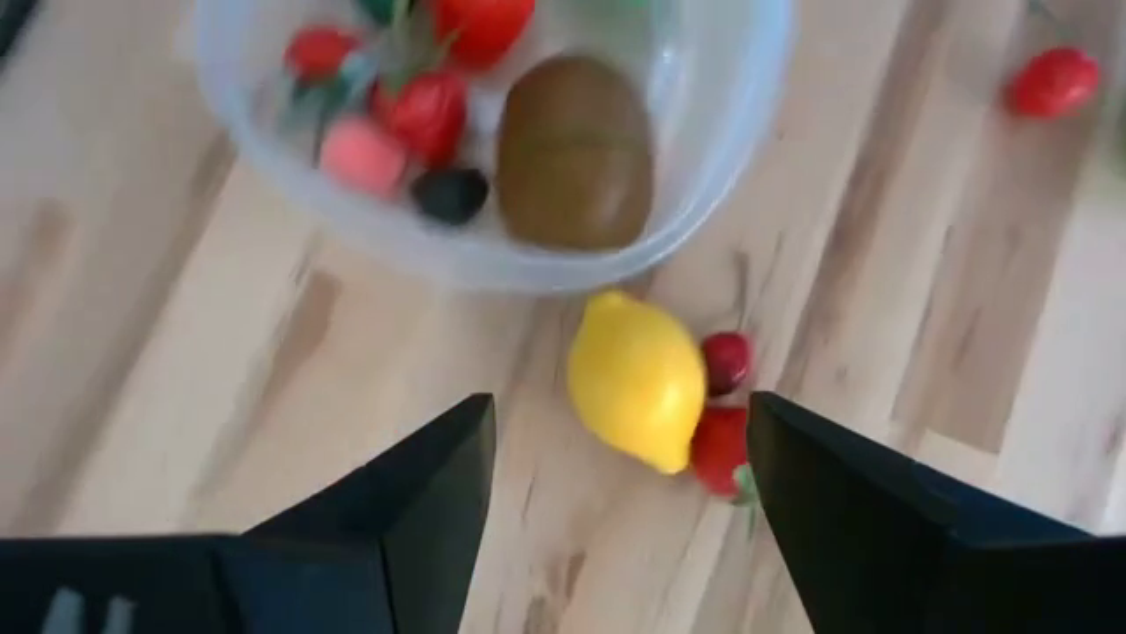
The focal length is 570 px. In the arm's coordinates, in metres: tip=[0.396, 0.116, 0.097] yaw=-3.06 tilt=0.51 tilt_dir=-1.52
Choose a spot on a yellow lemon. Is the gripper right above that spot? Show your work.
Yellow lemon: at (636, 383)
Going straight down, the gripper lands at: (605, 413)
Error right in the image ≈ 0.009 m
Error up in the image ≈ 0.008 m
Image right, in the arm's axes = (cos(yaw), sin(yaw)) = (cos(-3.06), sin(-3.06)) = (-0.997, -0.082)
Image up, in the arm's axes = (-sin(yaw), cos(yaw)) = (0.082, -0.997)
Move = error right × image right + error up × image up = 0.009 × (-0.997, -0.082) + 0.008 × (0.082, -0.997) = (-0.008, -0.009) m
Target = tip + move = (0.396, 0.116) + (-0.008, -0.009) = (0.388, 0.107) m
Distance to move = √((-0.008)² + (-0.009)²) = 0.012 m
Lined up (within 0.02 m)? 0.012 < 0.02, so yes
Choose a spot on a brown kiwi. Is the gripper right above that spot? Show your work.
Brown kiwi: at (574, 155)
Going straight down, the gripper lands at: (605, 413)
Error right in the image ≈ -0.010 m
Error up in the image ≈ 0.073 m
Image right, in the arm's axes = (cos(yaw), sin(yaw)) = (cos(-3.06), sin(-3.06)) = (-0.997, -0.082)
Image up, in the arm's axes = (-sin(yaw), cos(yaw)) = (0.082, -0.997)
Move = error right × image right + error up × image up = -0.010 × (-0.997, -0.082) + 0.073 × (0.082, -0.997) = (0.016, -0.072) m
Target = tip + move = (0.396, 0.116) + (0.016, -0.072) = (0.412, 0.044) m
Distance to move = √(0.016² + (-0.072)²) = 0.074 m
Lined up (within 0.02 m)? 0.074 ≥ 0.02, so no
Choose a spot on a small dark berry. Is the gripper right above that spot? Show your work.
Small dark berry: at (451, 194)
Going straight down, the gripper lands at: (605, 413)
Error right in the image ≈ -0.049 m
Error up in the image ≈ 0.070 m
Image right, in the arm's axes = (cos(yaw), sin(yaw)) = (cos(-3.06), sin(-3.06)) = (-0.997, -0.082)
Image up, in the arm's axes = (-sin(yaw), cos(yaw)) = (0.082, -0.997)
Move = error right × image right + error up × image up = -0.049 × (-0.997, -0.082) + 0.070 × (0.082, -0.997) = (0.055, -0.066) m
Target = tip + move = (0.396, 0.116) + (0.055, -0.066) = (0.451, 0.050) m
Distance to move = √(0.055² + (-0.066)²) = 0.086 m
Lined up (within 0.02 m)? 0.086 ≥ 0.02, so no
